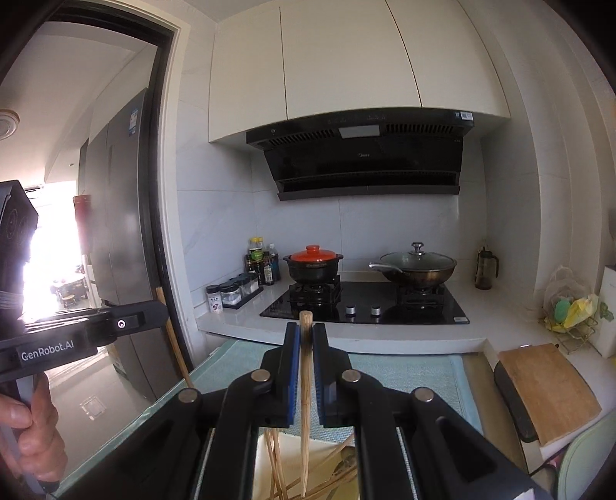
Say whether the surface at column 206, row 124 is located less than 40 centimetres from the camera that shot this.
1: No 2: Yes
1: No
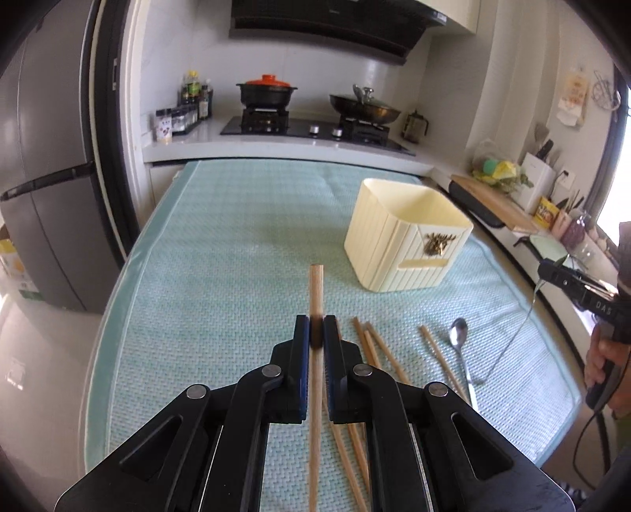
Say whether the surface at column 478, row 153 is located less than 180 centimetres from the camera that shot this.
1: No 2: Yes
2: Yes
